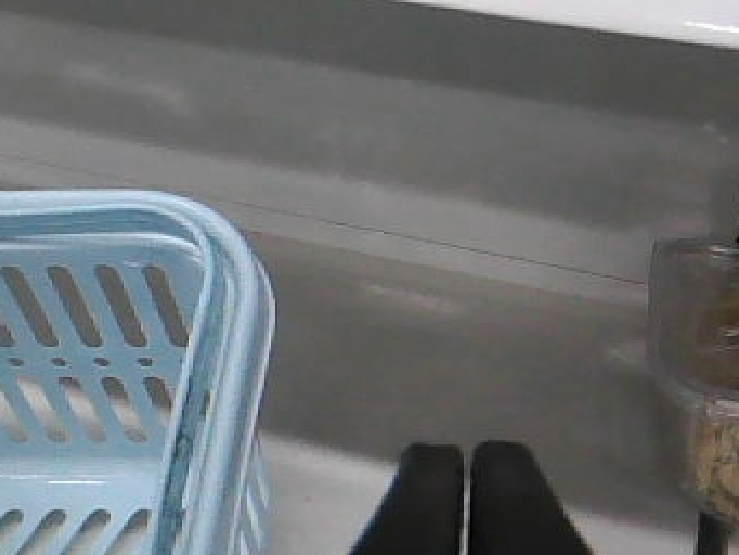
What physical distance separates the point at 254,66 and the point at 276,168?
0.226 ft

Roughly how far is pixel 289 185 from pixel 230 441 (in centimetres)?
42.0

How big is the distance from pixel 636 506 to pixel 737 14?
1.056 ft

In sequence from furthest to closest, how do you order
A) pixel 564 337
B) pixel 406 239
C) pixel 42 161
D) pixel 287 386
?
pixel 42 161, pixel 406 239, pixel 564 337, pixel 287 386

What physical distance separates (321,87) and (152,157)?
0.142 m

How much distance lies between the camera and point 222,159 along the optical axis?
72.5cm

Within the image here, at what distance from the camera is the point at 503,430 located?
1.805 feet

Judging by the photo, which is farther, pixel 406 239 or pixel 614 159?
pixel 406 239

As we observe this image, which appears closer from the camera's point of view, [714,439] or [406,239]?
[714,439]

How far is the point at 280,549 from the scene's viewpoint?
475mm

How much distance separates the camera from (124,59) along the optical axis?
718mm

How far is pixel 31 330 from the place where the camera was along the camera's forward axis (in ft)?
1.395

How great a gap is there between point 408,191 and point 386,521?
1.945ft

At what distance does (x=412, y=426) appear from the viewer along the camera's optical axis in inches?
21.79

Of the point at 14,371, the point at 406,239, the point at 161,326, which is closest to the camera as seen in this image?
the point at 161,326

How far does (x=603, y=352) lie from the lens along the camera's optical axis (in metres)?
0.616

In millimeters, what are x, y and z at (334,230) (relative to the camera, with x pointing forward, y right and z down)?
(717, -22, -31)

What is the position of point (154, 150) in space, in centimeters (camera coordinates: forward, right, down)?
(74.2, -14.4, -8.6)

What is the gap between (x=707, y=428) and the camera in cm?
44.4

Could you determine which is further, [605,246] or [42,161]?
[42,161]

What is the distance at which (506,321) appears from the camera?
642mm

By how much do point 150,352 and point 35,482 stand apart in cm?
12.4

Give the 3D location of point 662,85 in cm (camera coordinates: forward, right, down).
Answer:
(59.1, 16.5, -10.8)
